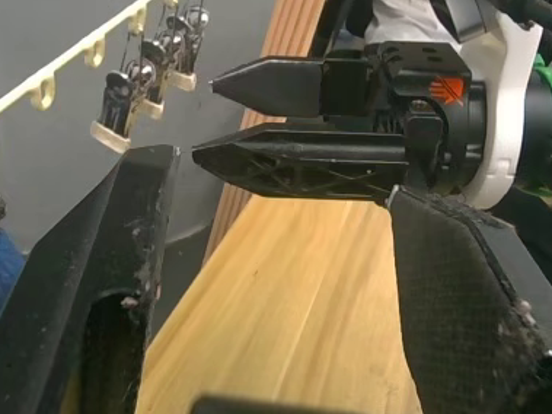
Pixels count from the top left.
Q: Camera-wise, the surface at column 332, row 158 or the surface at column 281, row 70, which is closer?
A: The surface at column 332, row 158
Q: How far is the surface at column 332, row 158 located from the surface at column 283, row 388?
A: Approximately 267 mm
Q: which of the surface at column 529, row 45 and the surface at column 82, row 413 does the camera see from farther away
A: The surface at column 529, row 45
Q: Assess if the surface at column 525, row 405 is at a larger distance from the camera than the surface at column 283, row 388. Answer yes or no.
A: No
Q: Please report the distance between the lens and the surface at column 526, row 163.
A: Approximately 211 mm
Q: how far between the surface at column 281, row 70 and the surface at column 525, row 405
A: Approximately 189 mm
